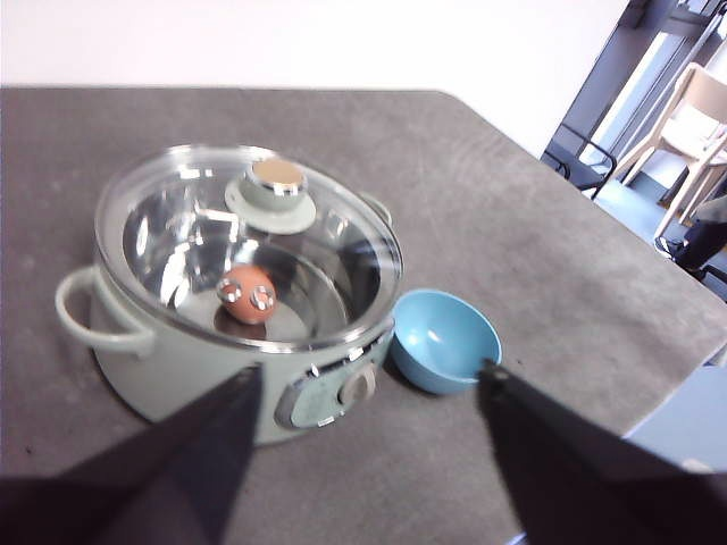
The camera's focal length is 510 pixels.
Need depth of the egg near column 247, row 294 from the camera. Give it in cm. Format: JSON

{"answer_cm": 43.3}

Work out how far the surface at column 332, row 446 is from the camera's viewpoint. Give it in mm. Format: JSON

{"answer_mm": 447}

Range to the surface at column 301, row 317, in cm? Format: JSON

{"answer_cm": 52.1}

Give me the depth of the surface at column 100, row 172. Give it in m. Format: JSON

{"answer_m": 0.618}

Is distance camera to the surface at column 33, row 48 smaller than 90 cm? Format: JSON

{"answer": true}

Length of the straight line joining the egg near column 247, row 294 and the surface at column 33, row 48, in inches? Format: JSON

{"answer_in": 20.7}

